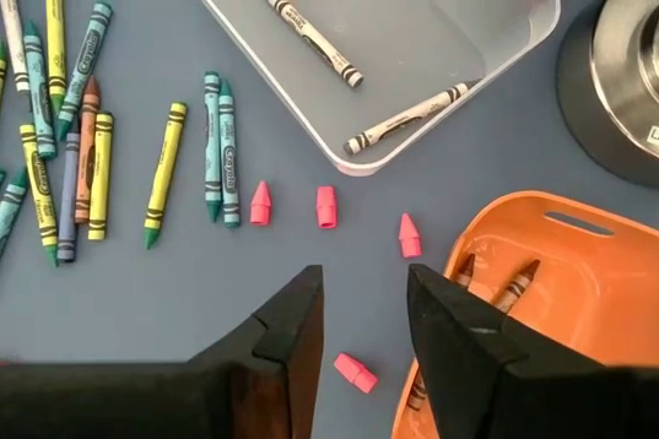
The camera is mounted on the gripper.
In your own frame, how far and which ways do you need to move to touch the orange tray seen at <551, 305>? Reply in plain English. Answer: Go 0.114 m to the right, 0.069 m down and 0.097 m forward.
